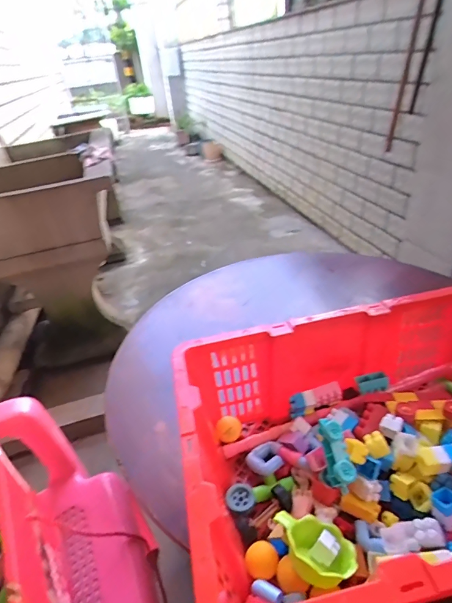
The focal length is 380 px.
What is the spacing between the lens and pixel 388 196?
1.61 metres

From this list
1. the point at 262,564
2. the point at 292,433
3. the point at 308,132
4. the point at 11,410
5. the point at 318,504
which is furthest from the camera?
the point at 308,132

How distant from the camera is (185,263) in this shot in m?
2.17

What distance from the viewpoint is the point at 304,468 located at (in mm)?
507

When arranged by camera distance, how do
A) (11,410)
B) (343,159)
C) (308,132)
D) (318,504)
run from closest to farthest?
(318,504), (11,410), (343,159), (308,132)

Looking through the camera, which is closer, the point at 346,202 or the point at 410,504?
the point at 410,504

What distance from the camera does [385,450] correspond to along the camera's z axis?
480mm

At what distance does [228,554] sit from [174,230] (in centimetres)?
208.9

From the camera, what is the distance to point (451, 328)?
22.99 inches

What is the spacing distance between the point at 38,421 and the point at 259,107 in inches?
98.81

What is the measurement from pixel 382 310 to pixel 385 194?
1.24 meters

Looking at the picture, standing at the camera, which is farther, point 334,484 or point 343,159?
point 343,159

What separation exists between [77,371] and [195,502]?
1.23 metres

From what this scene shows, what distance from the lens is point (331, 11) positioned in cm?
166.7

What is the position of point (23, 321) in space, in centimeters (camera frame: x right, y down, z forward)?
(-83.1, 8.2, 156.6)

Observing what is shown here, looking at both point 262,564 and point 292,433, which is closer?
point 262,564

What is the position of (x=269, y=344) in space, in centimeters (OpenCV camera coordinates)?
(6.4, 6.2, 55.9)

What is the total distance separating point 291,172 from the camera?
7.683ft

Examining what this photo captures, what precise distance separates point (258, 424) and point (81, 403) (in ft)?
2.73

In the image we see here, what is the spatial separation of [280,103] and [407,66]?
1.10 meters

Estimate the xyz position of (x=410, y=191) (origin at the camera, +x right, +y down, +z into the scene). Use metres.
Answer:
(0.704, -0.421, 1.458)

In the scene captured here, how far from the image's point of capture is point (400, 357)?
2.040 feet

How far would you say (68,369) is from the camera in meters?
1.44
